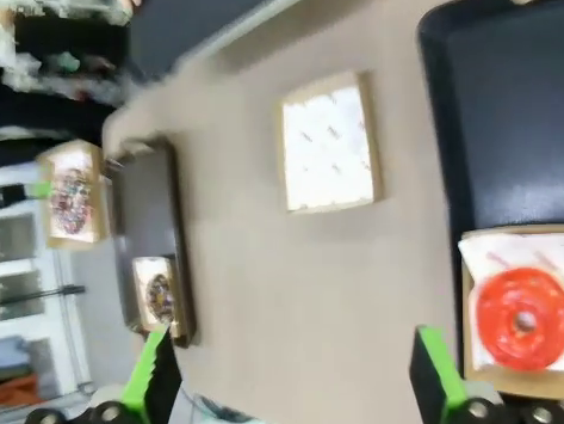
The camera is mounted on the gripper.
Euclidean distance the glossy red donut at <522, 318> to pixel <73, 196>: 549 mm.
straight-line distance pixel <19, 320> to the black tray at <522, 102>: 4354 mm.
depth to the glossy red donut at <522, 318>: 319 mm.
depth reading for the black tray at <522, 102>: 335 mm.
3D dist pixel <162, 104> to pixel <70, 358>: 3938 mm.
